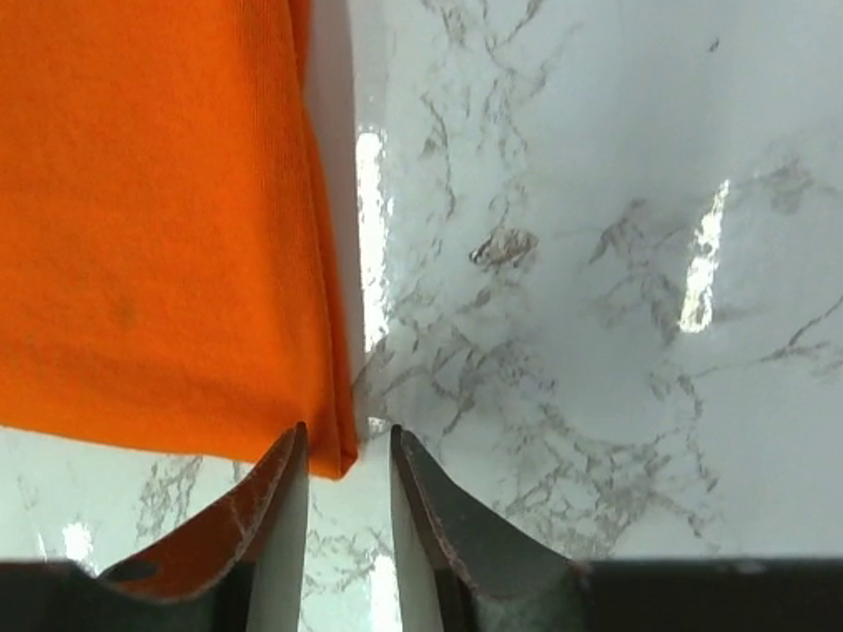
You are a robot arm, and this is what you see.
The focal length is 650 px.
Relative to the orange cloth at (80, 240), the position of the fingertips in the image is lower.
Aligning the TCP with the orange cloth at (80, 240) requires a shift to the left.
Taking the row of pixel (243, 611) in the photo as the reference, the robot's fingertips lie above it.
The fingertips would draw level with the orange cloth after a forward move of 4.6 centimeters.
